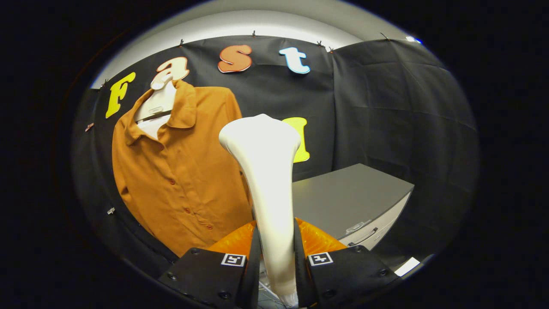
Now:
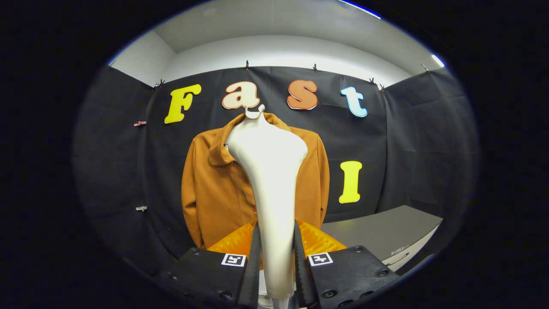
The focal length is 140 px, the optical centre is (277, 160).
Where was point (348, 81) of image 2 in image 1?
[290, 43]
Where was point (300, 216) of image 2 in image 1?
[219, 183]
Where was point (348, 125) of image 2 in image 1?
[287, 82]
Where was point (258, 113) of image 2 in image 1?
[165, 82]
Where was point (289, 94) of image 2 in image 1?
[220, 60]
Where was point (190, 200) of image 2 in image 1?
[122, 186]
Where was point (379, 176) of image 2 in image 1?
[329, 134]
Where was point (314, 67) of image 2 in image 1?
[252, 33]
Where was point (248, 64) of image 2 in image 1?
[182, 42]
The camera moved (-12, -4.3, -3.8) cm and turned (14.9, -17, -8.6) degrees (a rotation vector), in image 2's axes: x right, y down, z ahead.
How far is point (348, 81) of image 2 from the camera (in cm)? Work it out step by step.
Match in image 1: (290, 43)
Lens distortion: too large to triangulate
Estimated depth ≈ 83.4 cm
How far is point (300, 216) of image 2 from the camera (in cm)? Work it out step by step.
Match in image 1: (219, 183)
Lens distortion: too large to triangulate
Estimated depth ≈ 34.7 cm
